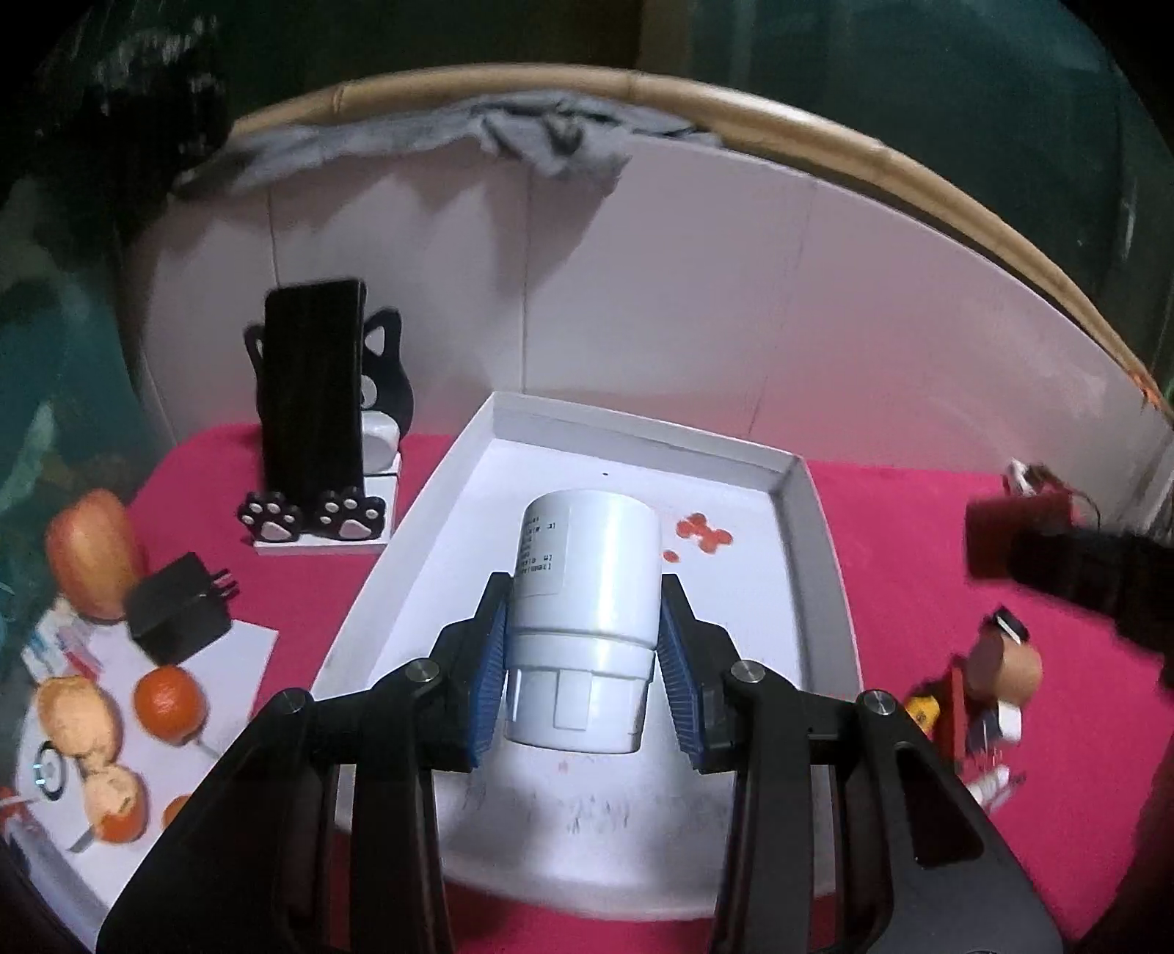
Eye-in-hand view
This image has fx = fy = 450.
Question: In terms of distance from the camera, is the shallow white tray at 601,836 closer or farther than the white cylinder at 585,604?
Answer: farther

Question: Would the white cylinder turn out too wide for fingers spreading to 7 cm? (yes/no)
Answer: no

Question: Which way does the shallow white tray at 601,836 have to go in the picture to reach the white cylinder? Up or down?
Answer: up

